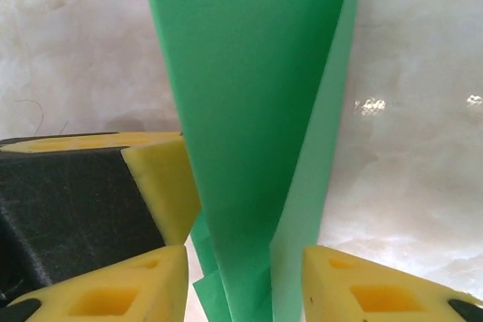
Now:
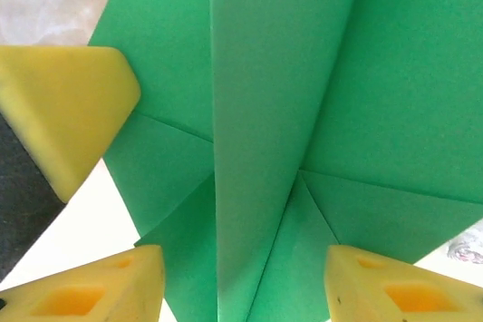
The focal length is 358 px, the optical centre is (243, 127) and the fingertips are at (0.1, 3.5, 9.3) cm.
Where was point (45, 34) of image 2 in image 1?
[129, 109]
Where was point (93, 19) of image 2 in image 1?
[171, 103]
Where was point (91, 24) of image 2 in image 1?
[170, 107]
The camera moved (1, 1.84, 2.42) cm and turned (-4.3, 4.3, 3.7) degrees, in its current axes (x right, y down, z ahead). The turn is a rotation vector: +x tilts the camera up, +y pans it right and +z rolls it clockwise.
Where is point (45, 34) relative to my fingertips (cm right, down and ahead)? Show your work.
Same point in image 1: (129, 109)
Lens distortion: small
Without the rotation = (129, 109) rotated by (4.3, -4.3, -3.7) degrees = (96, 90)
Parallax in y = 90 - 34 = 56 px
Pixels from centre = 90 - 127 = -37 px
Depth = (focal length * move down - pixels from centre * move ahead) / parallax = (358 * 1.84 - (-37) * 2.42) / 56 = (658.72 - (-89.54)) / 56 = 748.26 / 56 = 13.4 cm
Right of the camera = (x - centre x) * depth / focal length = (45 - 243) * 13.4 / 358 = -7.4 cm
Down from the camera = (y - centre y) * depth / focal length = (34 - 127) * 13.4 / 358 = -3.5 cm
Offset = (right, down, depth) - fingertips = (-7.4, -3.5, 13.4) - (0.1, 3.5, 9.3) = (-7.5, -7.0, 4.1) cm
Between the fingers? no
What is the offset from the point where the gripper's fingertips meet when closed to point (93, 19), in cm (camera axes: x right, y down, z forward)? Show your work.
Same point in image 1: (171, 103)
Lens distortion: small
Without the rotation = (171, 103) rotated by (4.3, -4.3, -3.7) degrees = (140, 81)
Parallax in y = 81 - 19 = 62 px
Pixels from centre = 81 - 127 = -46 px
Depth = (focal length * move down - pixels from centre * move ahead) / parallax = (358 * 1.84 - (-46) * 2.42) / 62 = (658.72 - (-111.32)) / 62 = 770.04 / 62 = 12.4 cm
Right of the camera = (x - centre x) * depth / focal length = (93 - 243) * 12.4 / 358 = -5.2 cm
Down from the camera = (y - centre y) * depth / focal length = (19 - 127) * 12.4 / 358 = -3.7 cm
Offset = (right, down, depth) - fingertips = (-5.2, -3.7, 12.4) - (0.1, 3.5, 9.3) = (-5.3, -7.2, 3.1) cm
Between the fingers? no
